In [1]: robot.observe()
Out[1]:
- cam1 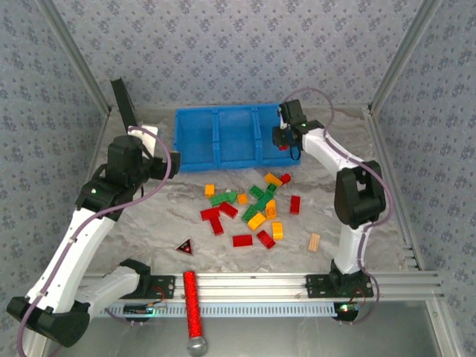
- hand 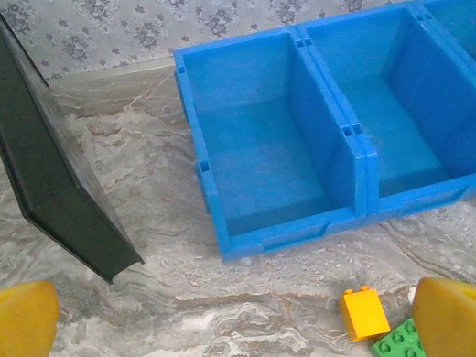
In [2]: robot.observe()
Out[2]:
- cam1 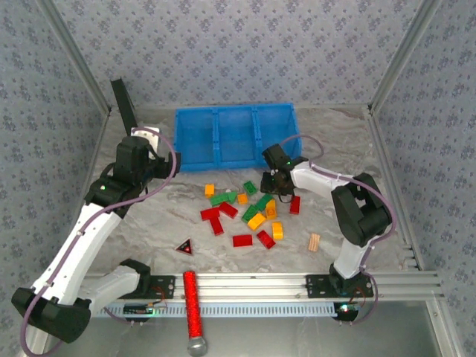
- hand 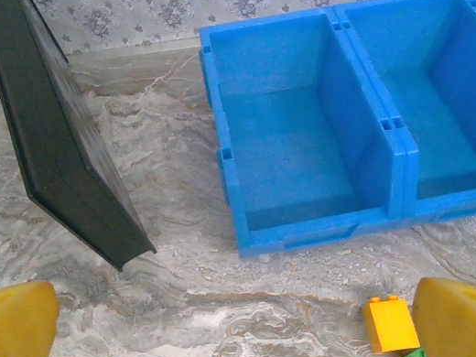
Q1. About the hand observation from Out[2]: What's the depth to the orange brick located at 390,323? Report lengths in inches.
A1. 12 inches

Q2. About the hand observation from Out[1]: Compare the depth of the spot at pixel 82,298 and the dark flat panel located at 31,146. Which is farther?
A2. the spot at pixel 82,298

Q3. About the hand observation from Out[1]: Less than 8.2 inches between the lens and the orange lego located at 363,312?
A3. no

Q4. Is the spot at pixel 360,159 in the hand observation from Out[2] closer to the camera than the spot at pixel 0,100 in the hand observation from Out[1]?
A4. no

